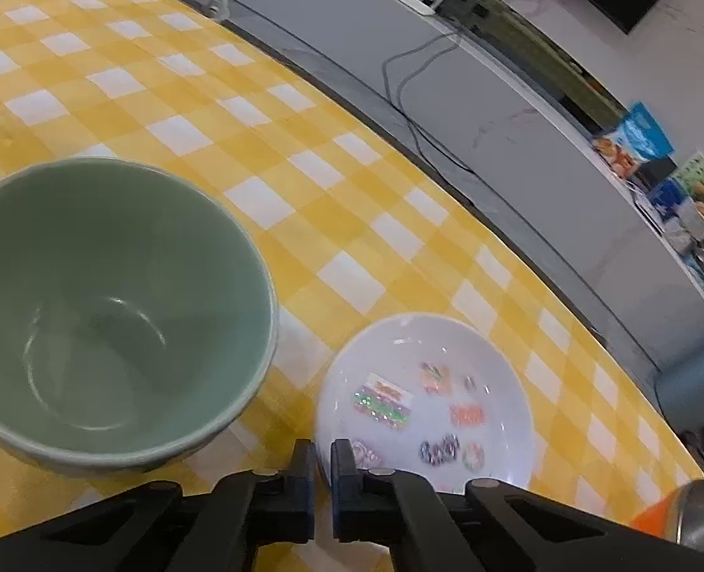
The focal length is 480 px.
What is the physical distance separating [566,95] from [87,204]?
159.9cm

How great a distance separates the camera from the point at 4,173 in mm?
166

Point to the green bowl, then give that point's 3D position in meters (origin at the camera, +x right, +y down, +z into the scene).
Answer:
(103, 321), at (-0.084, 0.010, 0.145)

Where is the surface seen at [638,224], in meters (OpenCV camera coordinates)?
(0.852, -0.204, 1.228)

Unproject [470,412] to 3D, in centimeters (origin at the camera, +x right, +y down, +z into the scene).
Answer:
(4.9, 5.1, 18.6)

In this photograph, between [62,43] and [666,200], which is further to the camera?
[666,200]

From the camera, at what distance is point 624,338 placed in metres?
1.346

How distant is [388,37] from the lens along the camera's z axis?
1.306 m

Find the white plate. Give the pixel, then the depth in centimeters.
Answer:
(428, 398), 18.3 centimeters

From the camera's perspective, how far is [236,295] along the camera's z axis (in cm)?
13.8

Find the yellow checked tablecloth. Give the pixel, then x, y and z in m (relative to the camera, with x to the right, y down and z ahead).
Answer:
(6, 72), at (-0.195, -0.132, 0.202)

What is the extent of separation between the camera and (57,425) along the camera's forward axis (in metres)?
0.120

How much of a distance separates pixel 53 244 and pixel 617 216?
1.445 m

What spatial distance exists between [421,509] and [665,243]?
58.96 inches

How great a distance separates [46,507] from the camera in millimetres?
107

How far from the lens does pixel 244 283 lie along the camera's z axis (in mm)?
137

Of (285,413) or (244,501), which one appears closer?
(244,501)

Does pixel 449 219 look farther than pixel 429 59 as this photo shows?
No

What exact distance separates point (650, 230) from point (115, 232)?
1457 millimetres

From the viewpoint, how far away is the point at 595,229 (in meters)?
1.304
